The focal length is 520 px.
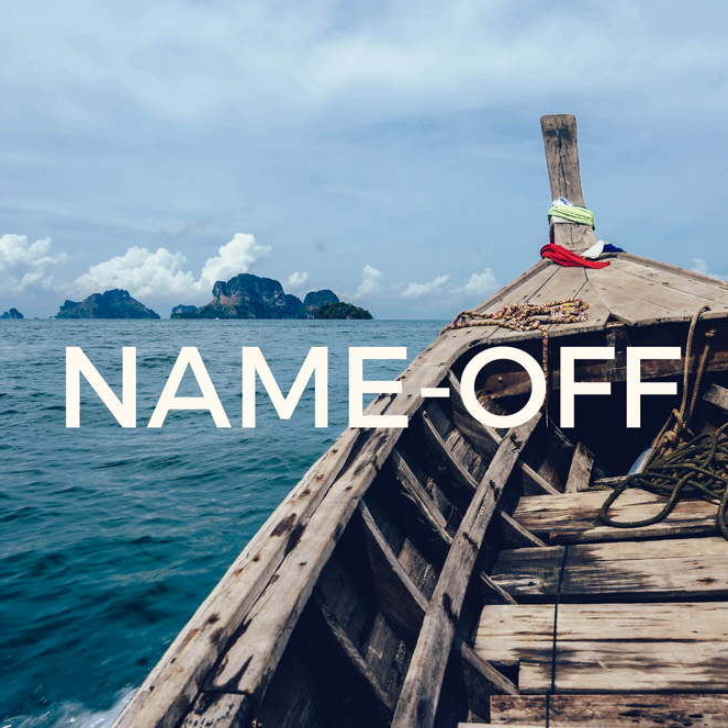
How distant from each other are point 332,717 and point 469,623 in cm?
77

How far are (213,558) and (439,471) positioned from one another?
3.22 m

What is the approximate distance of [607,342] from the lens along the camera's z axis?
374 cm

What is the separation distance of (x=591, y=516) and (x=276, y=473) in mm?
5824

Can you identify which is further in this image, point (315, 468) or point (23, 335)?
point (23, 335)

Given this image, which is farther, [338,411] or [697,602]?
[338,411]

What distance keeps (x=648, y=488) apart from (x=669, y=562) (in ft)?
2.18

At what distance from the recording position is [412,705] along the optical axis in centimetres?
170

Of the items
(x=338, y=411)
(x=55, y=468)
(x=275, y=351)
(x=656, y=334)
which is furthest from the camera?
(x=275, y=351)

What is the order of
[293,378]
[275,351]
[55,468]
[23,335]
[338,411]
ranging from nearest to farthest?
1. [55,468]
2. [338,411]
3. [293,378]
4. [275,351]
5. [23,335]

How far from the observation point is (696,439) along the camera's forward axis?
3.40 m

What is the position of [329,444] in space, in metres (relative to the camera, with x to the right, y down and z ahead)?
(-0.62, 1.47, 9.55)

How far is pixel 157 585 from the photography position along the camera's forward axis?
4938mm

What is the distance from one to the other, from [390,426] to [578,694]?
4.70 feet

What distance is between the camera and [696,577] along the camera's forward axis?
2.33 meters

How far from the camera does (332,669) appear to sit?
1868mm

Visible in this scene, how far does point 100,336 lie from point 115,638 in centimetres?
4761

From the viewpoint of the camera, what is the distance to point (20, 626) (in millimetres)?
4381

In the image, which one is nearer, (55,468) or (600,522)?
(600,522)

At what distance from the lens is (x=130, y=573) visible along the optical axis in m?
5.14

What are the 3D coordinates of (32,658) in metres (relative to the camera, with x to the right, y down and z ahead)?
(-2.55, 2.26, 4.03)

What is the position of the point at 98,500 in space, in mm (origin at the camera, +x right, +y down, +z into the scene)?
(-3519, 1806, 6938)

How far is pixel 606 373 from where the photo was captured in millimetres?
3774
